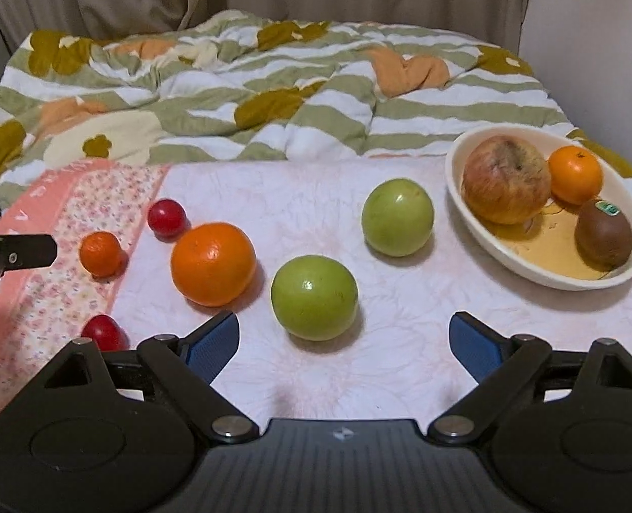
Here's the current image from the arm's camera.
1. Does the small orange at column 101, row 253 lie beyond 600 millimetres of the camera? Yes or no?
No.
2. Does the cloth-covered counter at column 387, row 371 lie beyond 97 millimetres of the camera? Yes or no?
Yes.
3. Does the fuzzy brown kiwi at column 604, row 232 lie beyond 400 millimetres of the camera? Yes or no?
No.
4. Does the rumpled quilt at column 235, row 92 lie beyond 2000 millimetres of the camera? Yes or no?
No.
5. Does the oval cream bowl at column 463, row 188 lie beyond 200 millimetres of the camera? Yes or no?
Yes.
